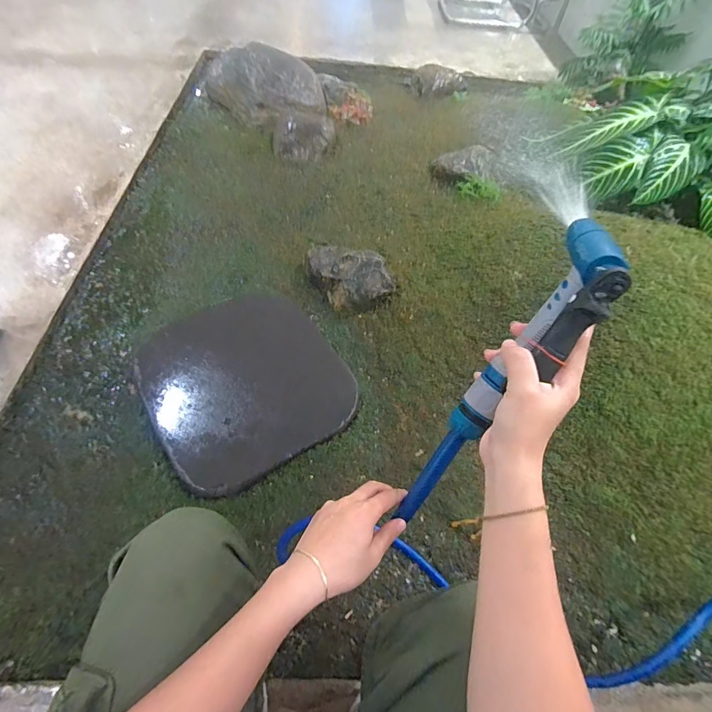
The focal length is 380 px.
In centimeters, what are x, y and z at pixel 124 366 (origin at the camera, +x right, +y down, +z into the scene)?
(-55.0, 2.4, 90.3)

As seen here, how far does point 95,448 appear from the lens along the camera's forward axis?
81.4 cm

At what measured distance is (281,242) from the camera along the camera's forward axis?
114.0 cm

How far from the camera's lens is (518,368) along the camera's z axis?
10.92 inches

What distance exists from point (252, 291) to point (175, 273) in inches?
9.17

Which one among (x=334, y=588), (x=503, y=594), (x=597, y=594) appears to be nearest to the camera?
(x=503, y=594)

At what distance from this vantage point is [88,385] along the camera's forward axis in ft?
2.881

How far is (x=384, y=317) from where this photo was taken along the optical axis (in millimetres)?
983

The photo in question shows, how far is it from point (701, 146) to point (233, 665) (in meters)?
1.361

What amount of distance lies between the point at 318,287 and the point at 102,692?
0.860 metres

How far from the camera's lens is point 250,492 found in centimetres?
76.4

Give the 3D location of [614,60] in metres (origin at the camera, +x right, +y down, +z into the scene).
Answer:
(1.090, -1.247, 1.601)

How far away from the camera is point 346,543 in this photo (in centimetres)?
32.7

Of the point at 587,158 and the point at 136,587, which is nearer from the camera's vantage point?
the point at 136,587

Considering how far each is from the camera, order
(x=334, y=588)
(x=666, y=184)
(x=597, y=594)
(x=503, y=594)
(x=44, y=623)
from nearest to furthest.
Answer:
(x=503, y=594), (x=334, y=588), (x=44, y=623), (x=597, y=594), (x=666, y=184)

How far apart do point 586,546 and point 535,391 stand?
0.671 m

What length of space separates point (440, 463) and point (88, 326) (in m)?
0.977

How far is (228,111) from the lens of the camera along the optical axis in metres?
1.527

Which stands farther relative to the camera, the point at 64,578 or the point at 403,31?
the point at 403,31

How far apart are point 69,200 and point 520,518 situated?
1481 mm

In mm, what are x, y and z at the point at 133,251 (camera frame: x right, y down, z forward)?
(-646, -303, 1103)

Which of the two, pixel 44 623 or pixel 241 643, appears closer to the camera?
pixel 241 643

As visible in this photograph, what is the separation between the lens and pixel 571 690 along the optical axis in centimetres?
22.8
